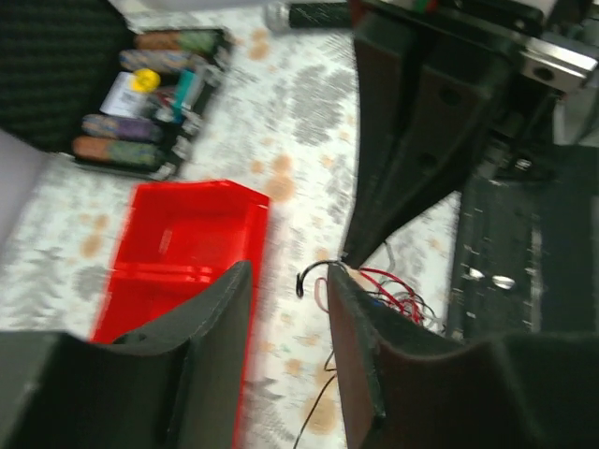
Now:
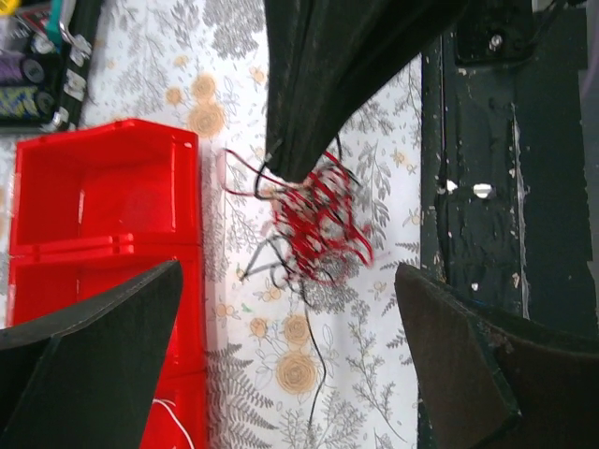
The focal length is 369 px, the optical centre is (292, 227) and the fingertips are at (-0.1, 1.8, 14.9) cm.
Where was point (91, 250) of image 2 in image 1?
[175, 275]
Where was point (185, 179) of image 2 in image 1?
[255, 232]
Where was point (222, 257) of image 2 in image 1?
[272, 301]
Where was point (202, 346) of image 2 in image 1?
[242, 374]
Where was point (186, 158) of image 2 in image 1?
[258, 216]
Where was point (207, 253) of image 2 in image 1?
[259, 296]
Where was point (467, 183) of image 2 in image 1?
[489, 274]
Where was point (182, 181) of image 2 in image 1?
[252, 233]
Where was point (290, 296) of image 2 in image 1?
[324, 345]
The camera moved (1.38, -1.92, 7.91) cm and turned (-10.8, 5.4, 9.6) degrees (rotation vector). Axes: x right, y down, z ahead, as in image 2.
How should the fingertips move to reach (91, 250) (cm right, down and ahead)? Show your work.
Match in image 1: (175, 275)
Lens distortion: small
With the camera's turn undone = (175, 275) rotated by (10.8, -5.4, -9.6) degrees = (141, 228)
Shift in x = 141 - 91 = 50 px
Pixels from centre = 141 - 292 = -151 px
Depth = (focal length * move right - pixels from centre * move ahead) / shift = (369 * 1.38 - (-151) * 7.91) / 50 = (509.22 - (-1194.41)) / 50 = 1703.63 / 50 = 34.1 cm
Right of the camera ~ -18.8 cm
Down from the camera ~ 2.1 cm
From the fingertips = (right, down, depth) - fingertips = (-18.8, 2.1, 34.1) - (-0.1, 1.8, 14.9) = (-18.7, 0.3, 19.2) cm
Between the fingers? no
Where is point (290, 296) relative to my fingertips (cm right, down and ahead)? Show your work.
Match in image 1: (324, 345)
Lens distortion: small
With the camera's turn undone = (324, 345) rotated by (10.8, -5.4, -9.6) degrees = (301, 268)
Shift in y = 268 - 296 = -28 px
Pixels from centre = 268 - 227 = 41 px
Depth = (focal length * move down - pixels from centre * move ahead) / shift = (369 * (-1.92) - 41 * 7.91) / (-28) = (-708.48 - 324.31) / (-28) = -1032.79 / (-28) = 36.9 cm
Right of the camera = (x - centre x) * depth / focal length = (290 - 292) * 36.9 / 369 = -0.2 cm
Down from the camera = (y - centre y) * depth / focal length = (296 - 227) * 36.9 / 369 = 6.9 cm
From the fingertips = (right, down, depth) - fingertips = (-0.2, 6.9, 36.9) - (-0.1, 1.8, 14.9) = (-0.1, 5.1, 22.0) cm
Between the fingers? no
